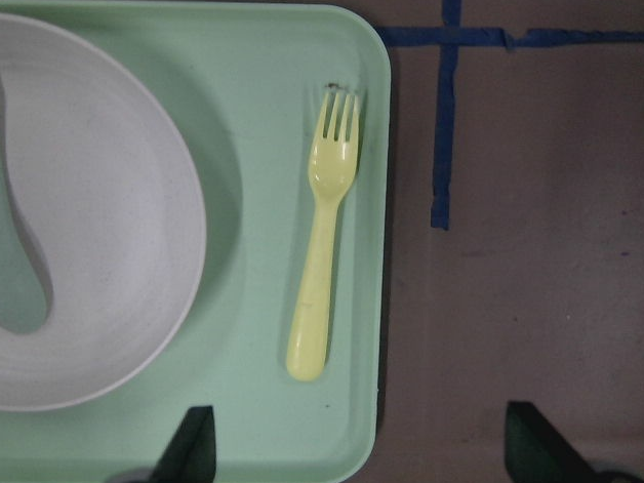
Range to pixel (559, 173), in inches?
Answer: 10.2
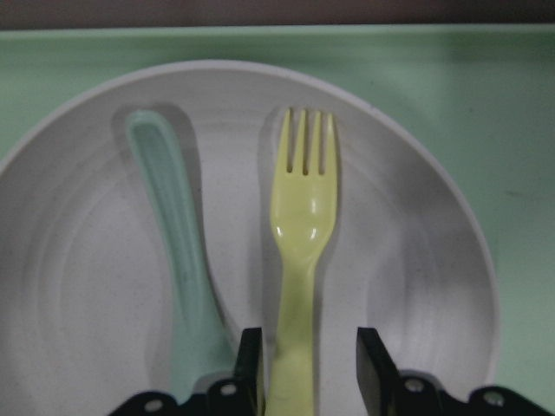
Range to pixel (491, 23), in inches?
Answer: 5.9
